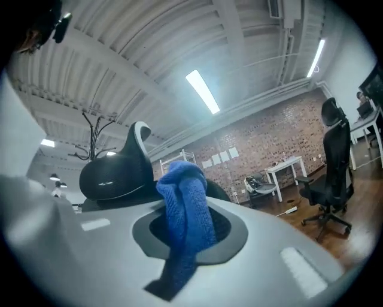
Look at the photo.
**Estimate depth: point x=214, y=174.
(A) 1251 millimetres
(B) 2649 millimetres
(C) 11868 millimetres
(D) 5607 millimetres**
B

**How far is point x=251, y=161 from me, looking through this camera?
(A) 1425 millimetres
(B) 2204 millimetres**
B

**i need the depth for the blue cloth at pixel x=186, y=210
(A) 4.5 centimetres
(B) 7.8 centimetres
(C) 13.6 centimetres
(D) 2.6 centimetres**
B

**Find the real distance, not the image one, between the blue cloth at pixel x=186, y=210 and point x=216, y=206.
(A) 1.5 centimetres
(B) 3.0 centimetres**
B

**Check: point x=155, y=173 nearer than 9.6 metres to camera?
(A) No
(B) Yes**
B

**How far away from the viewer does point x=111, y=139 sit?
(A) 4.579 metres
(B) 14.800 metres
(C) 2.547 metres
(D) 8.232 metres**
C

